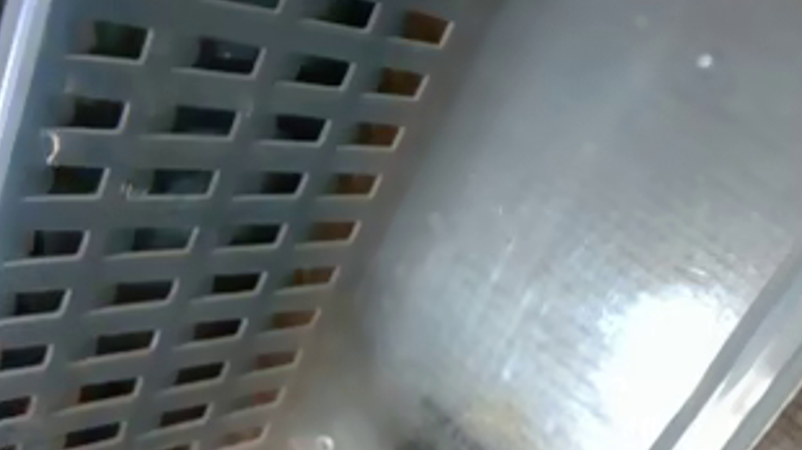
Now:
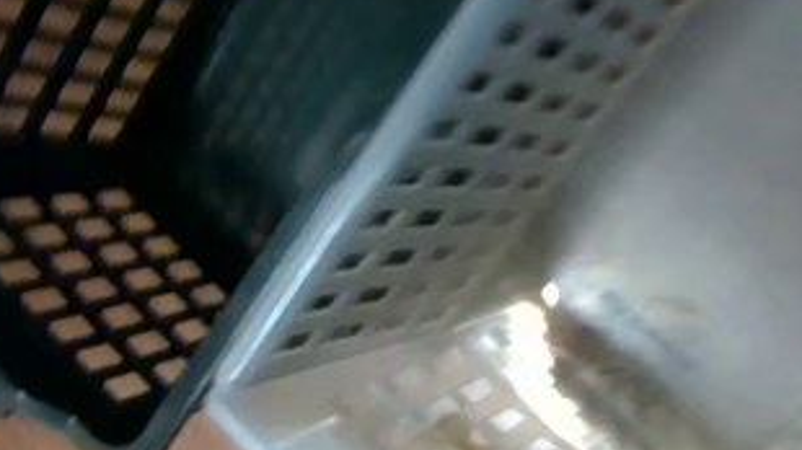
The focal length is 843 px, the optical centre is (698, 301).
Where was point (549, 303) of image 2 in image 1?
[374, 415]
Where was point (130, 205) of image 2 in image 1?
out of view
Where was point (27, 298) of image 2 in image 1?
out of view
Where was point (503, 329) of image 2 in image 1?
[330, 443]
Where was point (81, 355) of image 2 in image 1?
out of view
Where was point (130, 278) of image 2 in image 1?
out of view
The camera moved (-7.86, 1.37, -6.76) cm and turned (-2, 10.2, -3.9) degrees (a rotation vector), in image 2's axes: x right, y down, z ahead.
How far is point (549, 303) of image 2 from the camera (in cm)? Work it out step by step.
Match in image 1: (374, 415)
Lens distortion: small
With the camera's turn undone = (374, 415) rotated by (2, -10.2, 3.9) degrees = (182, 365)
Shift in x = 182 − 549 = -367 px
Pixels from centre = 182 − 698 = -516 px
Depth = (focal length × move right − pixels from centre × move ahead) / shift = (843 × (-7.86) − (-516) × (-6.76)) / (-367) = (-6625.98 − 3488.16) / (-367) = -10114.14 / (-367) = 27.6 cm
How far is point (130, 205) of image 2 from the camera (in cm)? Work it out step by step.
Match in image 1: out of view, so can't triangulate
Estimated depth ≈ 28.7 cm
